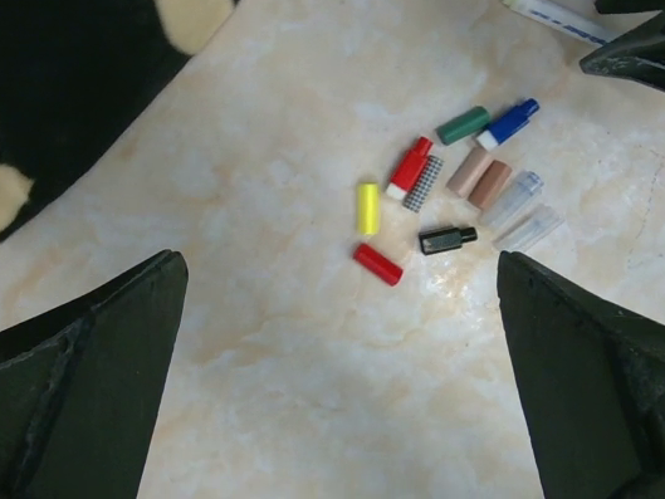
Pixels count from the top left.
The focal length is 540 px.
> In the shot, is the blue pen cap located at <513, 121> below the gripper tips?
No.
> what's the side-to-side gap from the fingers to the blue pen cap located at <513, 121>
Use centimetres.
Right: 10.2 cm.
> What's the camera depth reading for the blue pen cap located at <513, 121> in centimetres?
32.0 cm.
